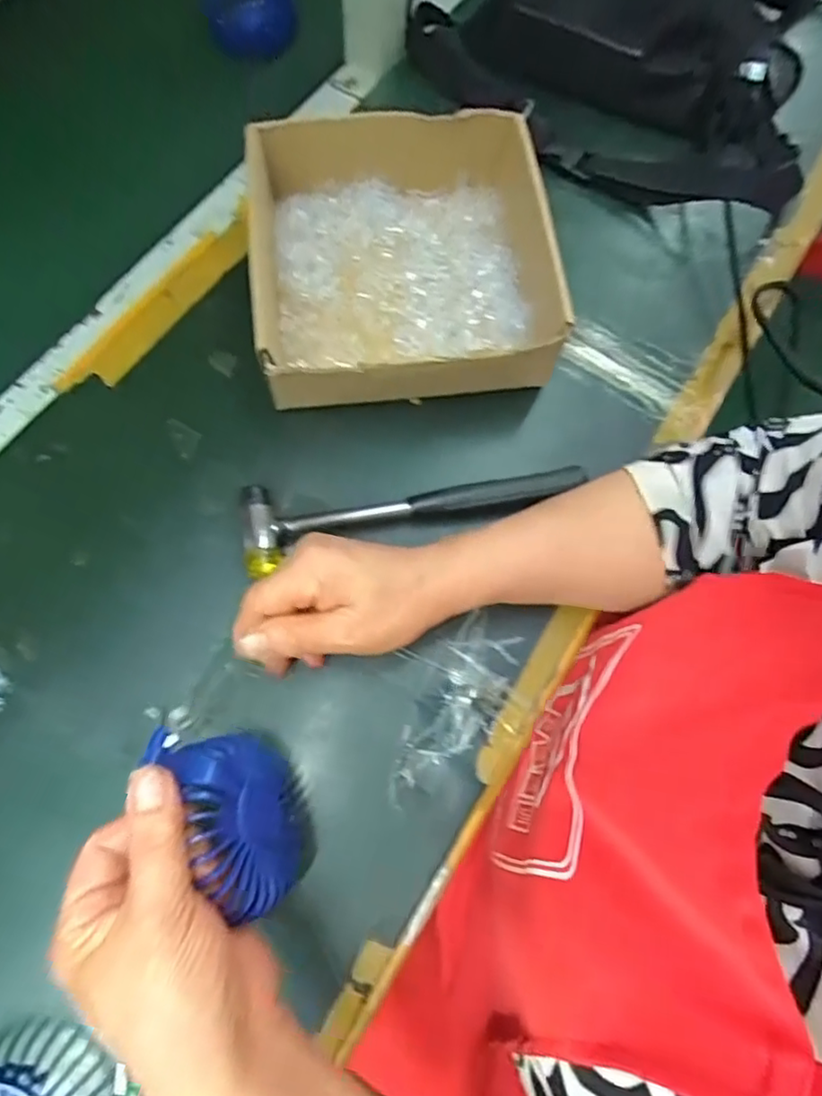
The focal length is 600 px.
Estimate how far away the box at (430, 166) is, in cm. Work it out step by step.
Endpoints: (249, 266), (564, 266)
Physical size: about 23.4 cm
Size in the image = 564 - 249 = 315 px
Depth = focal length * physical size / size in the image = 600 * 23.4 / 315 = 44.6 cm
